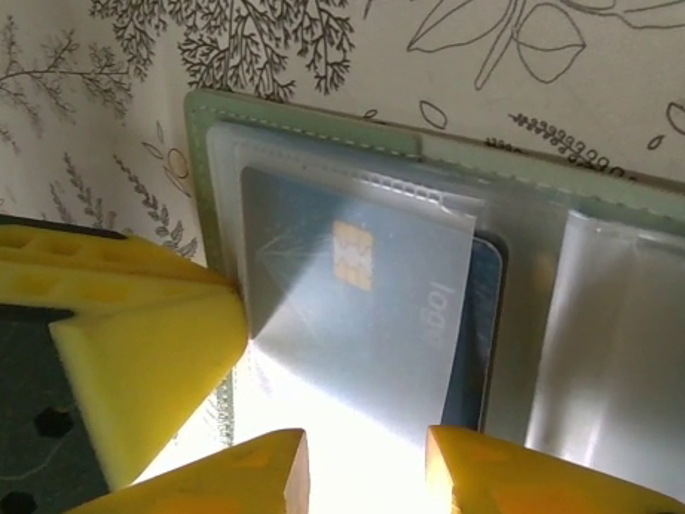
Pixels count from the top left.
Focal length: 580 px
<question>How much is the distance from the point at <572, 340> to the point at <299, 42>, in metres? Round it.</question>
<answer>0.07</answer>
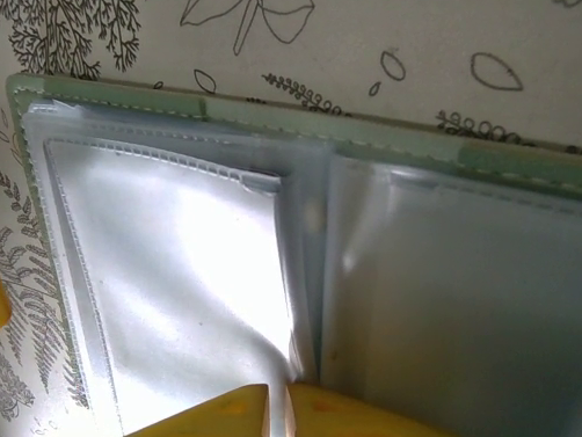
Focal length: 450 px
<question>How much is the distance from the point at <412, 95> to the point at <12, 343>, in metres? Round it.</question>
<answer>0.19</answer>
